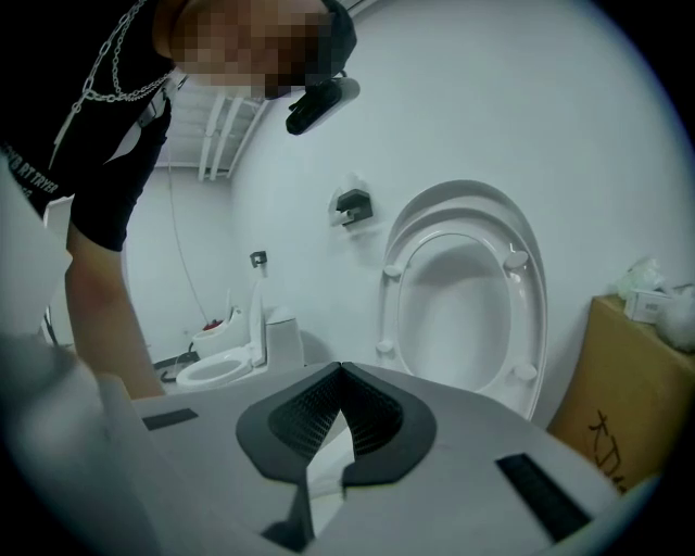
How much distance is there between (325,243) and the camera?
849mm

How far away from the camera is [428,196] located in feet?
1.17

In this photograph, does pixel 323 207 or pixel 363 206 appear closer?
pixel 363 206

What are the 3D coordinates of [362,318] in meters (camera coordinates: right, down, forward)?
(0.078, 0.180, 0.769)

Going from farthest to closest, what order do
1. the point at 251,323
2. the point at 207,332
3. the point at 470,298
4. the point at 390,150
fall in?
1. the point at 207,332
2. the point at 251,323
3. the point at 390,150
4. the point at 470,298

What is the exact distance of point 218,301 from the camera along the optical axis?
1.86 metres

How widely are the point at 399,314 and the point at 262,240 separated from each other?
1.40 m

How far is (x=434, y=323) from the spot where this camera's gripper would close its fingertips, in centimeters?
33.7

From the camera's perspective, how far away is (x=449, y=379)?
0.31 metres

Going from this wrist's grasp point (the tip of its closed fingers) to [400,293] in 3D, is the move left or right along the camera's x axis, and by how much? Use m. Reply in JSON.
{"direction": "right", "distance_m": 0.145}

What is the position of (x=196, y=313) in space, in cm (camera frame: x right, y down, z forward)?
(-189.3, 40.8, 163.9)

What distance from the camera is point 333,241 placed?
0.81 m

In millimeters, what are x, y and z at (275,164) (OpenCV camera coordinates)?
(-551, -914, 1074)

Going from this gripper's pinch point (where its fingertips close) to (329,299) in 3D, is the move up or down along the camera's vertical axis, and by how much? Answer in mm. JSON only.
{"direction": "down", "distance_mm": 47}

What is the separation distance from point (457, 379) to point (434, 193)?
43.8 cm

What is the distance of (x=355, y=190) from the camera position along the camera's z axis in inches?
23.06

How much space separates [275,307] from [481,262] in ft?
3.04

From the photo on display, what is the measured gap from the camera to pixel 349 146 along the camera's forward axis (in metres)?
0.64

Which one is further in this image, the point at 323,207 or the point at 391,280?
the point at 323,207

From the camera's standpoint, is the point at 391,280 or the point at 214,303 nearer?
the point at 391,280

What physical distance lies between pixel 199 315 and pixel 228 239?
3.631 ft

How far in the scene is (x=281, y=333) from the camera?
773 millimetres

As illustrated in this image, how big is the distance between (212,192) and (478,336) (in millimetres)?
3058

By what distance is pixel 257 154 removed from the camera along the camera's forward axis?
1.27 meters

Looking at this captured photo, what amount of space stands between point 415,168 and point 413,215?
0.840 feet

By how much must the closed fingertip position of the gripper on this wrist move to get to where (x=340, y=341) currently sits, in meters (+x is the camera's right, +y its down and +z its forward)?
(-0.023, 0.288, 0.789)

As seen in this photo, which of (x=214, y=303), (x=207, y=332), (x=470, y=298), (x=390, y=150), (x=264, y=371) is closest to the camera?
(x=470, y=298)
